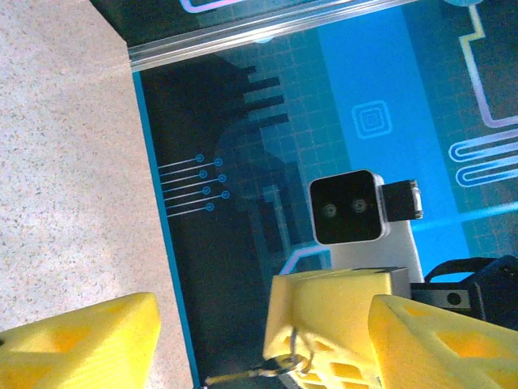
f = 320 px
Prompt: If the jaws kept going straight ahead, would they pass within 20 mm of the key? Return JSON.
Response: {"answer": false}

Prompt: Guess how far the key is from the lens. Report lengths in millimetres. Return JSON.
Response: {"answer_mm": 113}

